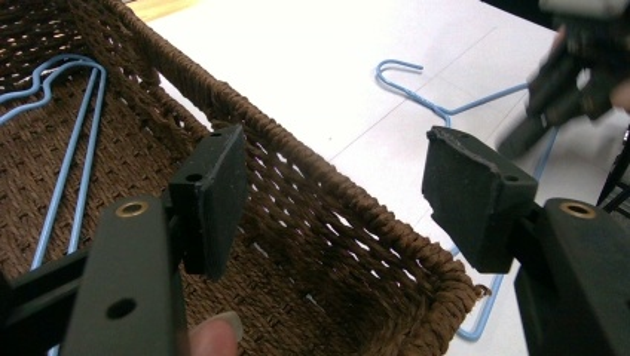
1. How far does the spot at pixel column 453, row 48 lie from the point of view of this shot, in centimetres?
42.7 centimetres
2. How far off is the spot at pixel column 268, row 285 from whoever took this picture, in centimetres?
21.5 centimetres
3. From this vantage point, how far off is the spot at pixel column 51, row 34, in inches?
11.4 inches
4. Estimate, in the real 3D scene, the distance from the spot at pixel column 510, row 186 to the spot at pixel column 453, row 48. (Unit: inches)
16.3 inches
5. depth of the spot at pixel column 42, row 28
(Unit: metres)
0.284 metres
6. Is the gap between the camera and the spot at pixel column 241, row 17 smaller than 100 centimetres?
yes
